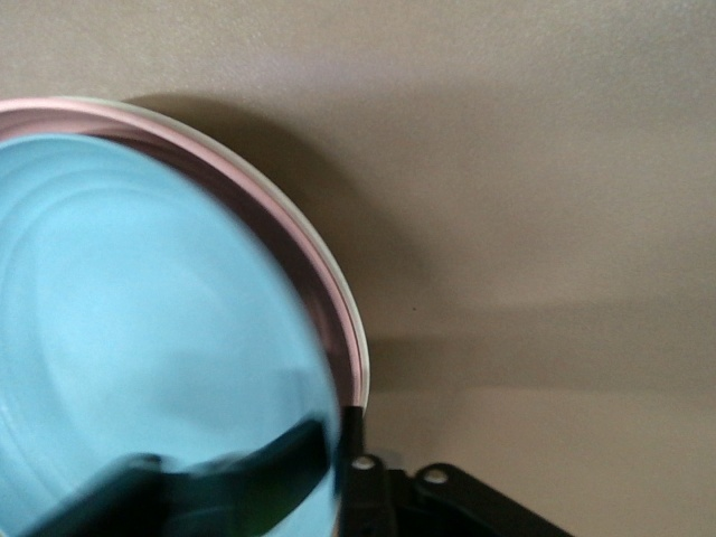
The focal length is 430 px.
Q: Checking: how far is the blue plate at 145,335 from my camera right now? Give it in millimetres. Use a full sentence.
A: In camera coordinates, the blue plate at 145,335 has a depth of 171 millimetres.
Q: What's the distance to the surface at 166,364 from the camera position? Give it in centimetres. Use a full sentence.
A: The distance between the lens and the surface at 166,364 is 17.4 centimetres.
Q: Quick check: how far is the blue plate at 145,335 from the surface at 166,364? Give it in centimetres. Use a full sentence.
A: The distance from the blue plate at 145,335 to the surface at 166,364 is 1.4 centimetres.
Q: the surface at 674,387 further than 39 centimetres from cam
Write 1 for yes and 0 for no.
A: 0
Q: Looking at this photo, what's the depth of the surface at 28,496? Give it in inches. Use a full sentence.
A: The estimated depth of the surface at 28,496 from the camera is 7.7 inches.
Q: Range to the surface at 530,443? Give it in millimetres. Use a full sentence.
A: The z-distance from the camera to the surface at 530,443 is 190 millimetres.
